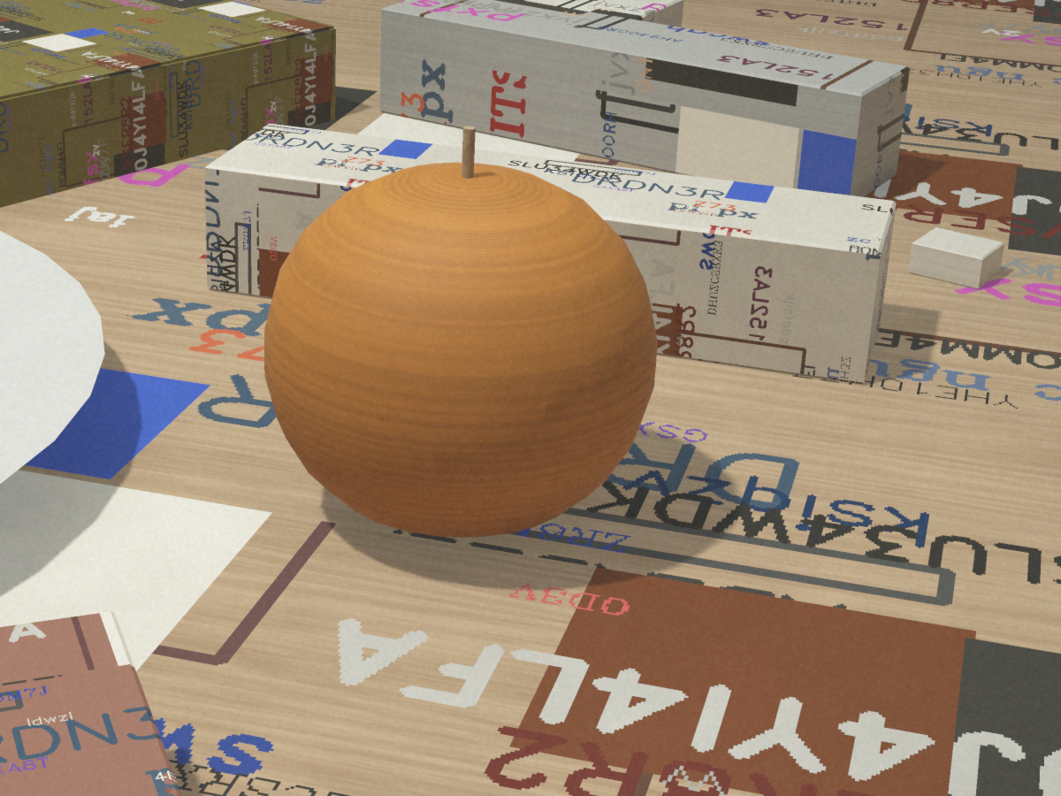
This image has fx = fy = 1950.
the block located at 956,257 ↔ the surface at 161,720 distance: 12.2 inches.
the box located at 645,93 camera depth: 25.9 inches.
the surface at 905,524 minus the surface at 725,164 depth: -8.7 inches.
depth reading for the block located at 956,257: 22.5 inches.
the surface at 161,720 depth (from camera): 13.6 inches.
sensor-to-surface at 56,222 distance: 23.1 inches.
